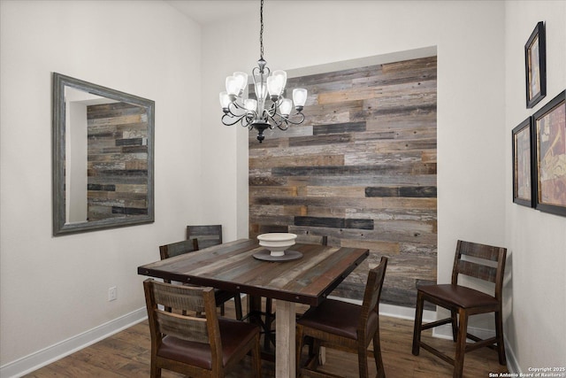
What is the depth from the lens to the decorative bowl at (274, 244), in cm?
226.6
